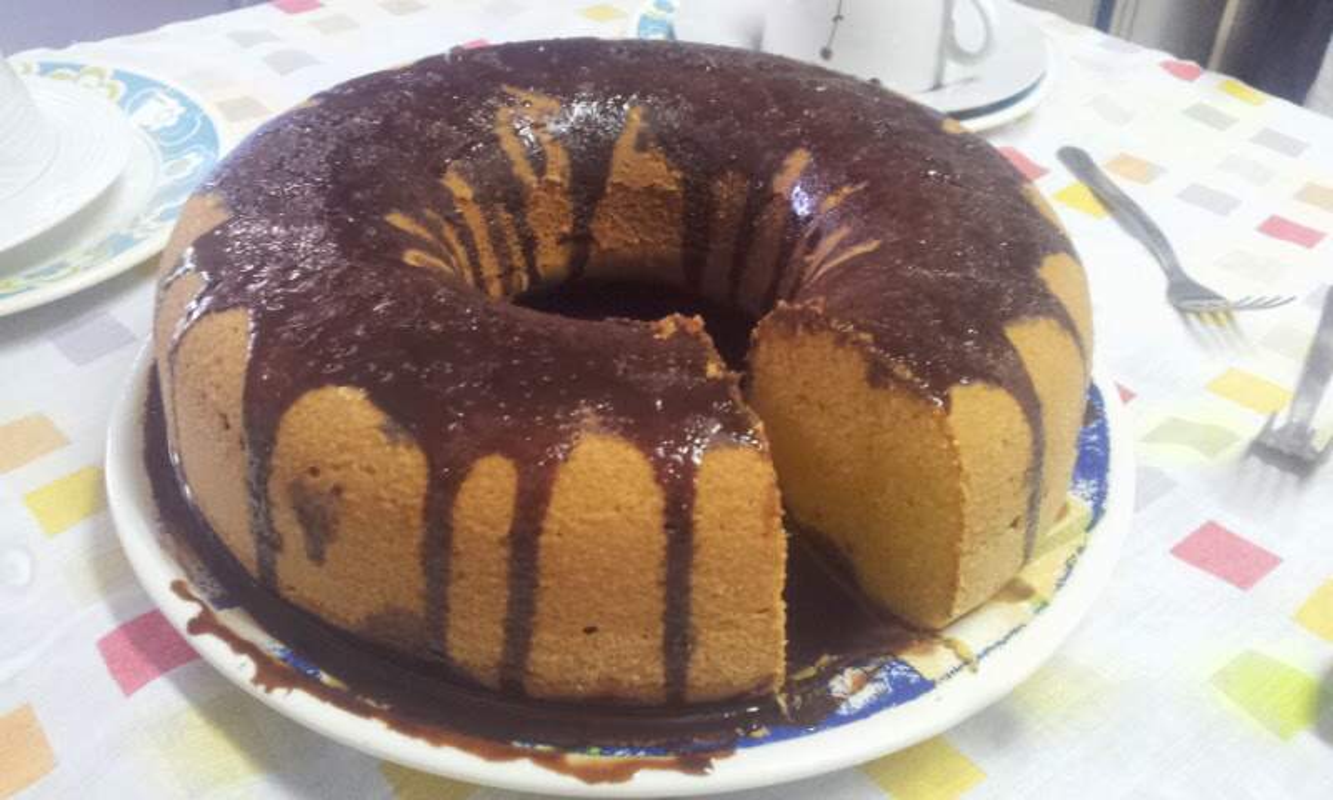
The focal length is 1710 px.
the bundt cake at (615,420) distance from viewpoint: 41.9cm
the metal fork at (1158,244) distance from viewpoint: 64.2cm
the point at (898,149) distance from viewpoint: 52.4cm
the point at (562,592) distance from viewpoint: 42.1cm
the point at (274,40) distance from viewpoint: 77.7cm
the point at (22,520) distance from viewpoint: 49.4cm
